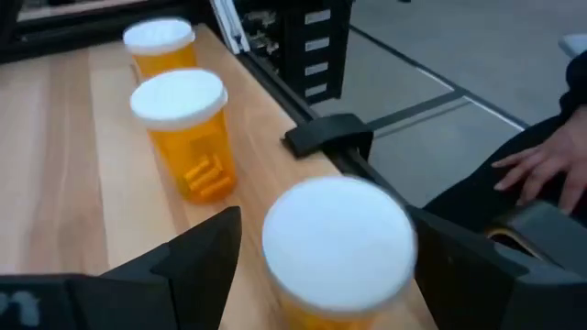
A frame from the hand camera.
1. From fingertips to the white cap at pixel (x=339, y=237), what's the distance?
~28 millimetres
